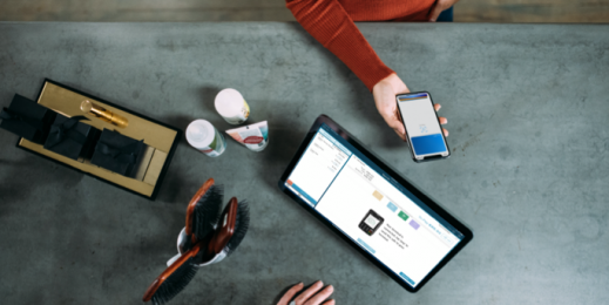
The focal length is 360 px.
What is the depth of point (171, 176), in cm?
78.7
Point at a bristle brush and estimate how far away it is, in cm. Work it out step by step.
Location: (203, 212)
Edge pixels: (187, 250), (214, 181)
Size in pixels = √((214 − 187)² + (250 − 181)²) = 74 px
True size ≈ 13.3 cm
Distance = focal length × true size ÷ size in pixels = 360 × 13.3 ÷ 74 = 64.7 cm
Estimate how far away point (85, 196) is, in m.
0.790
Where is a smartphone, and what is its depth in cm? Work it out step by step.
Location: (421, 127)
Edge pixels: (408, 93), (434, 158)
Size in pixels = √((434 − 408)² + (158 − 93)²) = 70 px
True size ≈ 14.2 cm
Distance = focal length × true size ÷ size in pixels = 360 × 14.2 ÷ 70 = 73.0 cm
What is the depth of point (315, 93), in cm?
80.2
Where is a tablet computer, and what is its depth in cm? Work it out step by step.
Location: (371, 207)
Edge pixels: (298, 148), (444, 263)
Size in pixels = √((444 − 298)² + (263 − 148)²) = 186 px
True size ≈ 34.0 cm
Distance = focal length × true size ÷ size in pixels = 360 × 34.0 ÷ 186 = 65.8 cm
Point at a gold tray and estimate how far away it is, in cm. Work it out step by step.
Location: (134, 129)
Edge pixels: (38, 102), (168, 167)
Size in pixels = √((168 − 38)² + (167 − 102)²) = 145 px
True size ≈ 32.0 cm
Distance = focal length × true size ÷ size in pixels = 360 × 32.0 ÷ 145 = 79.4 cm
